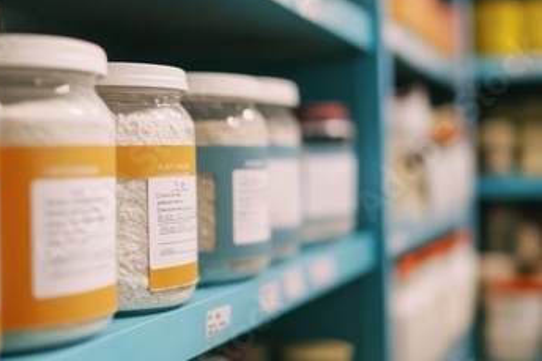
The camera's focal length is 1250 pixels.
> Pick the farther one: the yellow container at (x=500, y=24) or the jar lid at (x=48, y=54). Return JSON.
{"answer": "yellow container"}
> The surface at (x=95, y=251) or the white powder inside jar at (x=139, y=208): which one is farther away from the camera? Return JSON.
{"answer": "white powder inside jar at (x=139, y=208)"}
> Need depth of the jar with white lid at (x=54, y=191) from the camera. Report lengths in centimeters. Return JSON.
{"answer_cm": 71.0}
